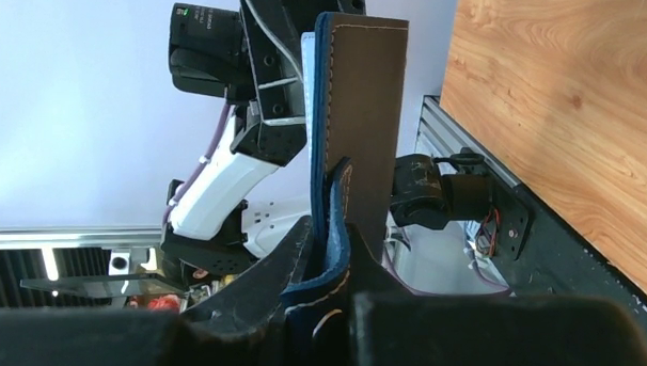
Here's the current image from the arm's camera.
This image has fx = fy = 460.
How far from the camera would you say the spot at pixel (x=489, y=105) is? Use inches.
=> 24.3 in.
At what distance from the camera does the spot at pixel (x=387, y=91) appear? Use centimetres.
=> 14.8 cm.
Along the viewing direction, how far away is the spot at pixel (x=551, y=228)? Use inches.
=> 18.8 in.
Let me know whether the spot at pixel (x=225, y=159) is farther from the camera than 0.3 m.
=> Yes.
